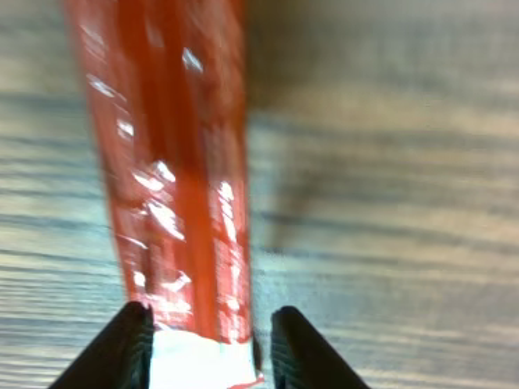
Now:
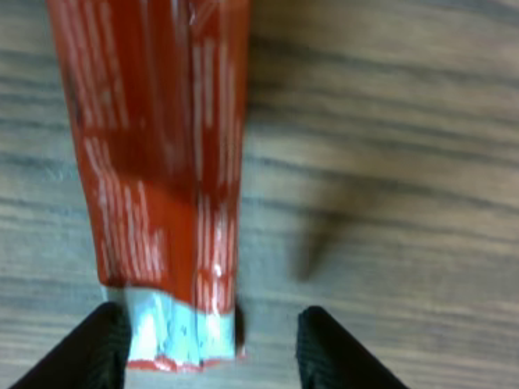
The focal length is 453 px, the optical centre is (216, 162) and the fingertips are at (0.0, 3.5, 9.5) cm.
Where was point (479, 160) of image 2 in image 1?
[447, 204]
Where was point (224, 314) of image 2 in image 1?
[242, 344]
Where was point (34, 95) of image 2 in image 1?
[72, 173]
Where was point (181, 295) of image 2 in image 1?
[204, 331]
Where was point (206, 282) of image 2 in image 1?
[226, 317]
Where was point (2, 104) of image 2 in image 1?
[47, 181]
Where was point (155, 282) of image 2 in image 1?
[182, 323]
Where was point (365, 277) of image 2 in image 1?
[360, 307]
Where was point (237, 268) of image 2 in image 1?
[251, 304]
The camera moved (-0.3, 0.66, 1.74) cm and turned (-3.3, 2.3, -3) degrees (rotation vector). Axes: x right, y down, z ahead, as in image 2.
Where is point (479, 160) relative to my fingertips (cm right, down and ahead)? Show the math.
In image 1: (447, 204)
Lens distortion: small
With the camera's turn undone = (447, 204) rotated by (3.3, -2.3, 3) degrees = (422, 189)
Shift in x = 422 − 479 = -57 px
Pixels from centre = 422 − 216 = 206 px
Depth = (focal length × move right − pixels from centre × move ahead) ÷ shift = (453 × (-0.3) − 206 × 1.74) ÷ (-57) = (-135.9 − 358.44) ÷ (-57) = -494.34 ÷ (-57) = 8.7 cm
Right of the camera = (x − centre x) × depth ÷ focal length = (479 − 216) × 8.7 ÷ 453 = 5.1 cm
Down from the camera = (y − centre y) × depth ÷ focal length = (160 − 162) × 8.7 ÷ 453 = 0.0 cm
From the fingertips = (right, down, depth) − fingertips = (5.1, 0.0, 8.7) − (0.0, 3.5, 9.5) = (5.1, -3.5, -0.8) cm
Between the fingers? no
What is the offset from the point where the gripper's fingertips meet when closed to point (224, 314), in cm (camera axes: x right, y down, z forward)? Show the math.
In image 1: (242, 344)
Lens distortion: small, but the parallax is too slight for a reliable depth
Depth by eye ≈ 9.9 cm
Right of the camera = (x − centre x) × depth ÷ focal length = (224 − 216) × 9.9 ÷ 453 = 0.2 cm
Down from the camera = (y − centre y) × depth ÷ focal length = (314 − 162) × 9.9 ÷ 453 = 3.3 cm
From the fingertips = (right, down, depth) − fingertips = (0.2, 3.3, 9.9) − (0.0, 3.5, 9.5) = (0.2, -0.2, 0.4) cm
Between the fingers? yes
